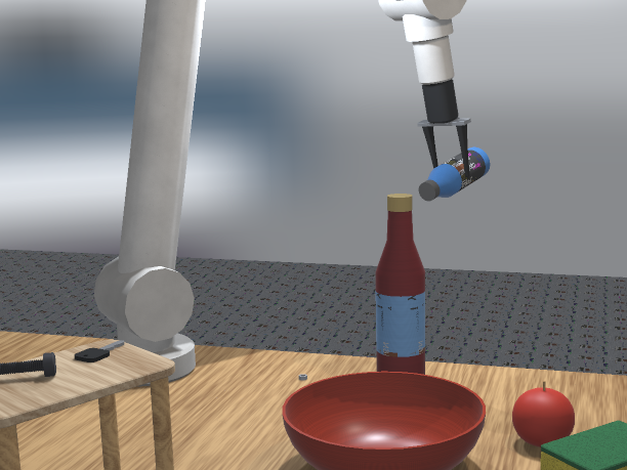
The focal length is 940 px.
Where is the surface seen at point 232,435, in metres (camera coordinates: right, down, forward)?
(-0.087, 0.216, 1.011)

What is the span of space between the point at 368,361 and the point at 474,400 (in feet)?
1.032

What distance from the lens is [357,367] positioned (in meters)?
1.210

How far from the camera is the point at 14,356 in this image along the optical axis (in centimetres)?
129.3

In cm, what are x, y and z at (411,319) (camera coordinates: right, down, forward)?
(11.6, 10.1, 111.5)

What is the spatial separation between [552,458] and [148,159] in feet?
1.944

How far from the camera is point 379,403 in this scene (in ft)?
3.268

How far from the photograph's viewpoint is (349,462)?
2.701ft

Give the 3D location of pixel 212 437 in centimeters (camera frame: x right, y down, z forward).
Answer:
(-10.8, 21.7, 100.7)

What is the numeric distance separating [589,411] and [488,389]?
0.126m

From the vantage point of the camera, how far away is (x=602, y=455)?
33.26 inches

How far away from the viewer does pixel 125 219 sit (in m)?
1.173

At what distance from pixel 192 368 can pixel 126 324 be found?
0.110 metres

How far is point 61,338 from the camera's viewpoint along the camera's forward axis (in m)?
1.368

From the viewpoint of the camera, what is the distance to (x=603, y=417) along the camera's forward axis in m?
1.026

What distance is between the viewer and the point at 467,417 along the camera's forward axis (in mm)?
935
